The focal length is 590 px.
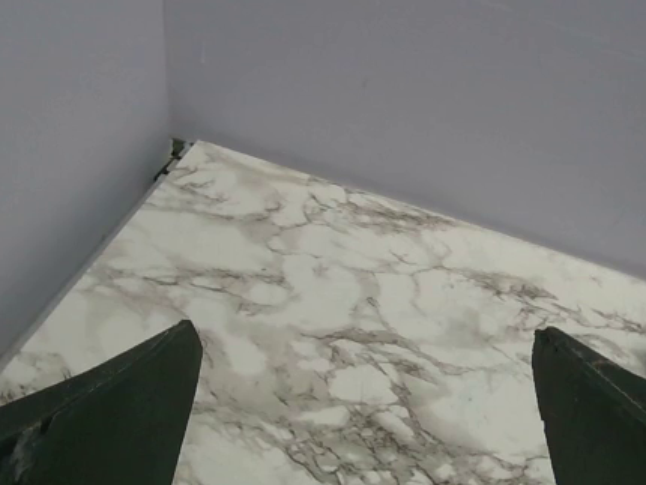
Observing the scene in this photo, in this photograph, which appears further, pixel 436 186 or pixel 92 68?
pixel 436 186

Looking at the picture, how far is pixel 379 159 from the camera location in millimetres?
663

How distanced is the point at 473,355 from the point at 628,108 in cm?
27.9

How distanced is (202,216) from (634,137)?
44.1 cm

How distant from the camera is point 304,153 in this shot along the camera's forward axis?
2.260 ft

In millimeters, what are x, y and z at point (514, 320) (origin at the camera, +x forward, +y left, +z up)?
(572, -192, -78)

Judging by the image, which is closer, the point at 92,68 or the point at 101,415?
the point at 101,415

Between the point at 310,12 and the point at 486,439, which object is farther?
the point at 310,12

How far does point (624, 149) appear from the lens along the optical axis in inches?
22.22

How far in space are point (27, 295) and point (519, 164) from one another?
0.483 metres

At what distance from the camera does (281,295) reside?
1.825 feet

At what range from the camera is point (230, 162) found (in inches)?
27.04

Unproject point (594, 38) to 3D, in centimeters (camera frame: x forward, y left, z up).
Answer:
(51.2, -24.4, 18.4)

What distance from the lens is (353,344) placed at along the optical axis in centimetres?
52.6

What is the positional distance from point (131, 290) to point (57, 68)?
0.189m

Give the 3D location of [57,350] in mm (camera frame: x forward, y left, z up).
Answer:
(486, 209, -86)

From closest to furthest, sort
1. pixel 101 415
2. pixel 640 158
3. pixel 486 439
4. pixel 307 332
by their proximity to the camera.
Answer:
pixel 101 415 < pixel 486 439 < pixel 307 332 < pixel 640 158

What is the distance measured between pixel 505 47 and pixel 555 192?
170mm

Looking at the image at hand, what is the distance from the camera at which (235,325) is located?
0.526m

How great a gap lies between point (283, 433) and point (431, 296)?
20.8 cm

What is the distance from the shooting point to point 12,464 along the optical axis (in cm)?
8.0

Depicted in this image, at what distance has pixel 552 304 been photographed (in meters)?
0.595

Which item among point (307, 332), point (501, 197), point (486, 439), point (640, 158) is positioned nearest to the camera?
point (486, 439)
